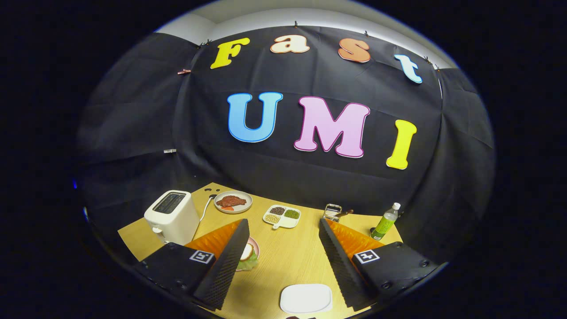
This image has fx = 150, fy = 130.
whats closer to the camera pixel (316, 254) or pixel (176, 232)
pixel (176, 232)
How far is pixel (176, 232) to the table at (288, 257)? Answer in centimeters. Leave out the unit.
36.8
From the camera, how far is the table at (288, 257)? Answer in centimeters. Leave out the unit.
39.1
